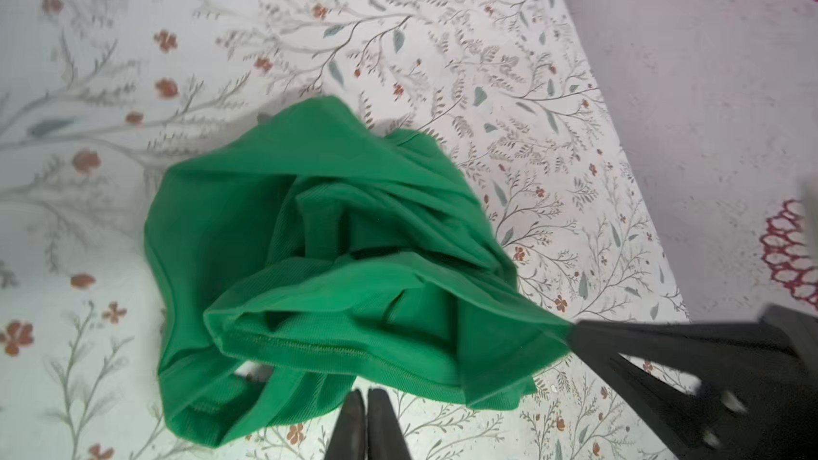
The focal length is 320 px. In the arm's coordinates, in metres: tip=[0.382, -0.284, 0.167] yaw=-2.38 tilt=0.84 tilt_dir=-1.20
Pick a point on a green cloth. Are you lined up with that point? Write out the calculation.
Green cloth: pixel (334, 267)
Going straight down, the gripper lands at: (284, 365)
Gap right in the image ≈ 0.020 m
Gap up in the image ≈ 0.057 m
Image right, in the arm's axes = (cos(yaw), sin(yaw)) = (cos(-2.38), sin(-2.38)) = (-0.724, -0.690)
Image up, in the arm's axes = (-sin(yaw), cos(yaw)) = (0.690, -0.724)
Move = gap right * image right + gap up * image up = 0.020 * (-0.724, -0.690) + 0.057 * (0.690, -0.724) = (0.025, -0.055) m
New position = tip + move = (0.382, -0.284) + (0.025, -0.055) = (0.407, -0.339) m
Length of the move = sqrt(0.025^2 + (-0.055)^2) = 0.060 m
Lined up (within 0.02 m)? 0.060 >= 0.02, so no
